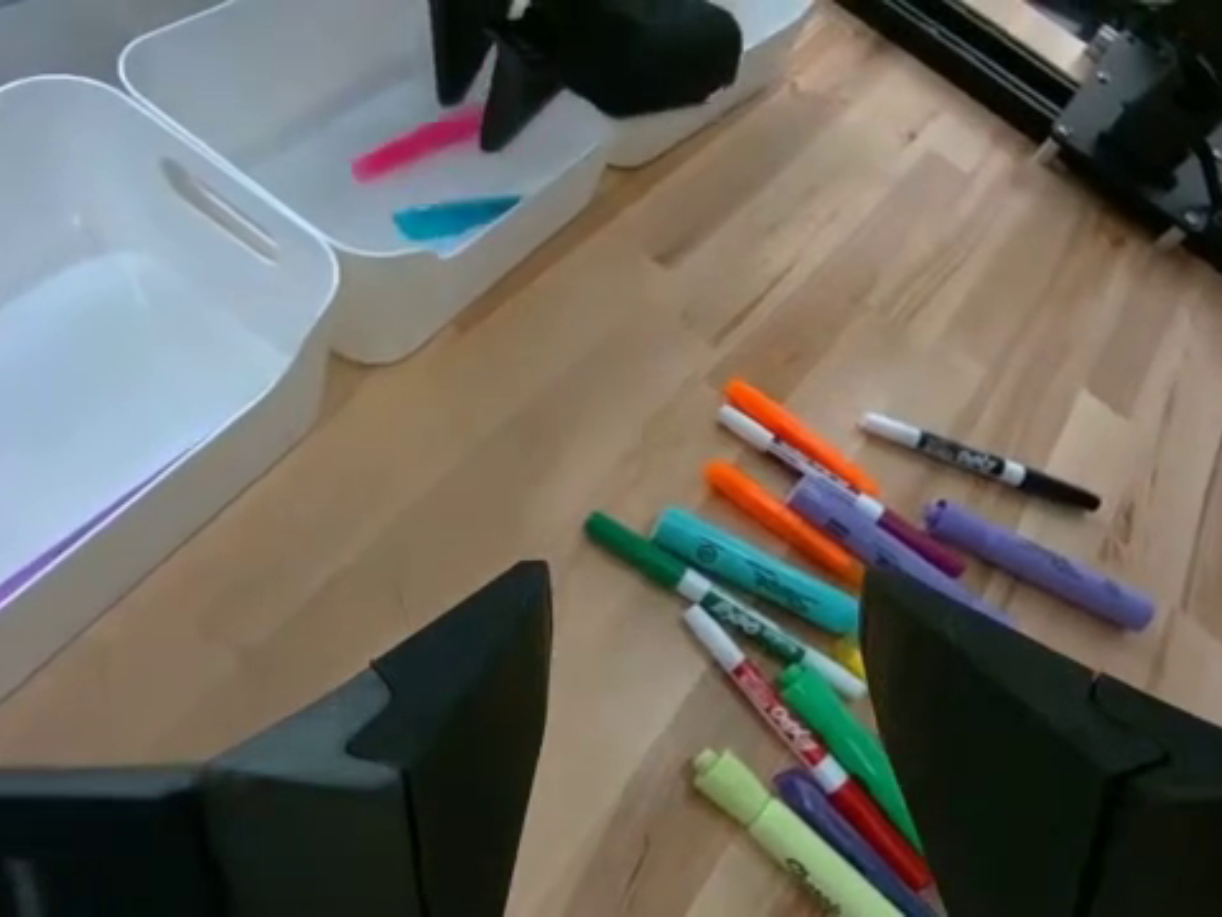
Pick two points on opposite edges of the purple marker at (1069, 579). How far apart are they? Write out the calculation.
Physical size ~ 12.0 cm
Edge pixels: (926, 510), (1148, 618)
Size in pixels = sqrt((1148 - 926)**2 + (618 - 510)**2) = 247 px
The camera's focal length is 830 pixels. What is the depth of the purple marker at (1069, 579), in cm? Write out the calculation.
Distance = focal length * physical size / size in pixels = 830 * 12.0 / 247 = 40.3 cm
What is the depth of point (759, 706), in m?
0.331
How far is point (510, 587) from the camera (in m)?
0.097
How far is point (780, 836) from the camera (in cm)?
30.1
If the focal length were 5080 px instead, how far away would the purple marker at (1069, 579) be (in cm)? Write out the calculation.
Distance = focal length * physical size / size in pixels = 5080 * 12.0 / 247 = 246.8 cm
